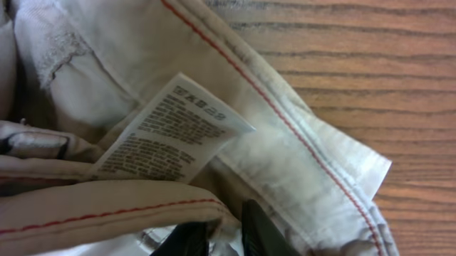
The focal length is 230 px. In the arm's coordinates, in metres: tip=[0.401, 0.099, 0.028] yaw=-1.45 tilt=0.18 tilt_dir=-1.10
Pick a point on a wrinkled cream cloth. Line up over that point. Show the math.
Wrinkled cream cloth: at (105, 49)
Spot straight below the gripper: (216, 173)
Gap right in the image ≈ -0.045 m
Gap up in the image ≈ 0.062 m
Image right, in the arm's axes = (cos(yaw), sin(yaw)) = (cos(-1.45), sin(-1.45)) = (0.121, -0.993)
Image up, in the arm's axes = (-sin(yaw), cos(yaw)) = (0.993, 0.121)
Move = gap right * image right + gap up * image up = -0.045 * (0.121, -0.993) + 0.062 * (0.993, 0.121) = (0.056, 0.052) m
Target = tip + move = (0.401, 0.099) + (0.056, 0.052) = (0.457, 0.151) m
Length of the move = sqrt(0.056^2 + 0.052^2) = 0.076 m
Lined up to begin with (within 0.02 m)? 0.076 >= 0.02, so no
